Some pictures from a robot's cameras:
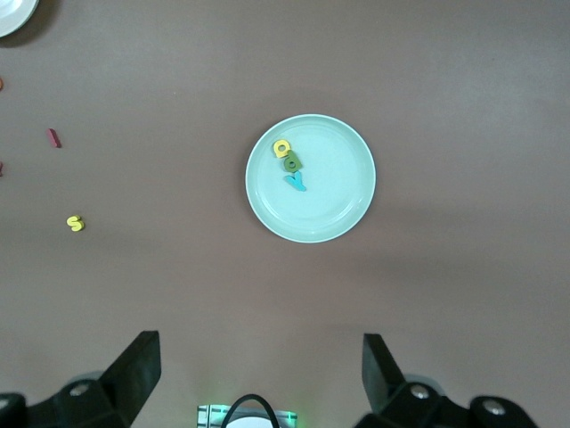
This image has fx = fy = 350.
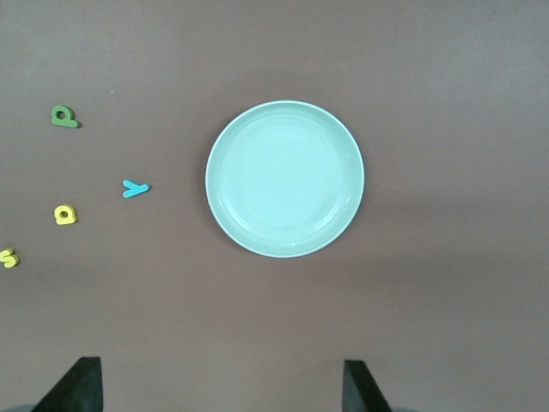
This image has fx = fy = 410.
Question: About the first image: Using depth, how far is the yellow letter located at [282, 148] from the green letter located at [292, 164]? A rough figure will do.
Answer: 0.03 metres

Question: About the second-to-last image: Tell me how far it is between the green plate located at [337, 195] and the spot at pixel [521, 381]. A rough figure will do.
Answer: 0.51 metres

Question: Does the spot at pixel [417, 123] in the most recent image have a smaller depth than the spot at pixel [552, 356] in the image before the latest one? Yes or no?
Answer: Yes

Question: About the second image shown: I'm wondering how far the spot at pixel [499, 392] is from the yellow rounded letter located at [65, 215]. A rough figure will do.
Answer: 0.68 metres

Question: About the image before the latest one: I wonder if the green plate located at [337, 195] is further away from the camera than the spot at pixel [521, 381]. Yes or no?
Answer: No

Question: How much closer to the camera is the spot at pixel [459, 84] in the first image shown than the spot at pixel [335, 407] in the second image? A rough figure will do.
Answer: 0.11 metres

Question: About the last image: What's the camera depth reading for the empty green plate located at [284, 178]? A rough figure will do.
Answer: 0.54 metres

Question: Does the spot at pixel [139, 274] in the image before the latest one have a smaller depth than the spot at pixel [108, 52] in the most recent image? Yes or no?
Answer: No

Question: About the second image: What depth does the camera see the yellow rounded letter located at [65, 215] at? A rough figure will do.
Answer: 0.53 metres

